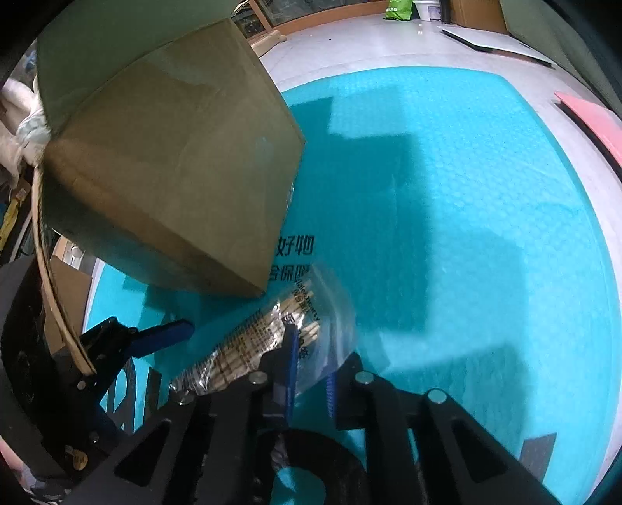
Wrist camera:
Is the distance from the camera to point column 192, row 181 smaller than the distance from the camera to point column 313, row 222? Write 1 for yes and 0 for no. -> 1
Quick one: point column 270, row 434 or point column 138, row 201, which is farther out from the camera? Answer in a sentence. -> Between point column 270, row 434 and point column 138, row 201, the one that lies farther from the camera is point column 270, row 434.
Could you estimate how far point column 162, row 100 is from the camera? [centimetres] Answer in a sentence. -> In camera coordinates, point column 162, row 100 has a depth of 6.9 centimeters.
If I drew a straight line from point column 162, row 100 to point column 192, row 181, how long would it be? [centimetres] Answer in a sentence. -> As the crow flies, point column 162, row 100 to point column 192, row 181 is 4.3 centimeters.
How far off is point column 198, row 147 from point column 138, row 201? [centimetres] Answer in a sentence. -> The actual distance between point column 138, row 201 and point column 198, row 147 is close to 4.2 centimeters.
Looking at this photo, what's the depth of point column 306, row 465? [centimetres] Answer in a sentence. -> Point column 306, row 465 lies at roughly 9.4 centimeters from the camera.
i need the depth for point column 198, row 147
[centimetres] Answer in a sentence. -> The distance from the camera to point column 198, row 147 is 9.5 centimeters.
